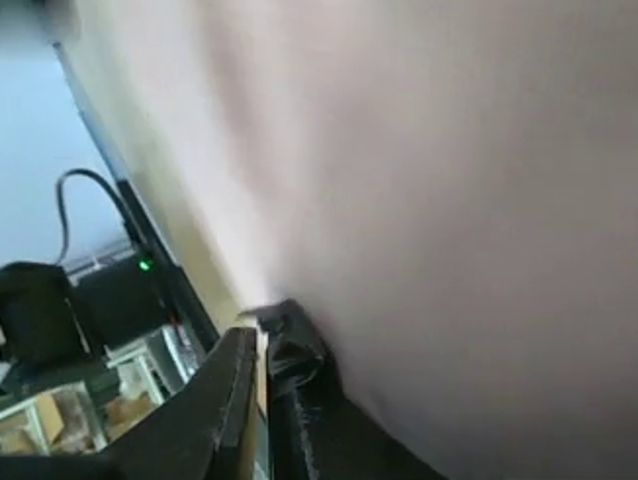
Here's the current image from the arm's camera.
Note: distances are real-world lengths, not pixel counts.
**Question:** how far apart pixel (22, 345) and pixel (81, 365)
No need to be exact.
**Answer:** about 2 inches

**Question:** Depth estimate for pixel (81, 365), please. No need to be exact.
**Answer:** about 21 inches

**Question:** I'd like to know the distance between pixel (171, 400) and pixel (130, 324). No need to be exact.
**Answer:** about 19 inches

**Question:** Give me the range from the camera to pixel (171, 400). No need to be exact.
**Answer:** about 4 inches

**Question:** Work out which of pixel (44, 232) and pixel (175, 279) is closer to the camera.
**Answer:** pixel (175, 279)

**Question:** In this picture, how far from the camera is pixel (22, 345)? No need to be exact.
**Answer:** about 20 inches

**Question:** Work out how far pixel (130, 324) is from the camera's viewpoint. No need to be exact.
**Answer:** about 22 inches

